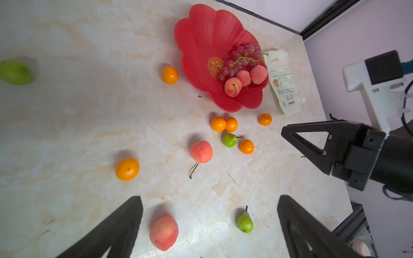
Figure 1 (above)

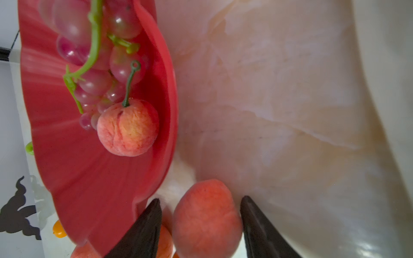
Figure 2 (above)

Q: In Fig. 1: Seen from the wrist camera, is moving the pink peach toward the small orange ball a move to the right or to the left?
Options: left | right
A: left
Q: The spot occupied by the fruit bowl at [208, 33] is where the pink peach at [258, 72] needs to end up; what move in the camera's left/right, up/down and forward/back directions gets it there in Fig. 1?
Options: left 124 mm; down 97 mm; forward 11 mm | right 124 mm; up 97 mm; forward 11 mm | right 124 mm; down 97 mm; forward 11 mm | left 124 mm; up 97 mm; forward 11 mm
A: left 124 mm; up 97 mm; forward 11 mm
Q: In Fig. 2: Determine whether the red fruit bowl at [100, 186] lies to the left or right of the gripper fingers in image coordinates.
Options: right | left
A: left
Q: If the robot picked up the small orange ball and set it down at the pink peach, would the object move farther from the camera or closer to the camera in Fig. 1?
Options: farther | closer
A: farther
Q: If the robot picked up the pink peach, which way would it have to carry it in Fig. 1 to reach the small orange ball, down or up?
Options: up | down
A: down
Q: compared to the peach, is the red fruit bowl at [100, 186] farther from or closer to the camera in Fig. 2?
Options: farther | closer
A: farther
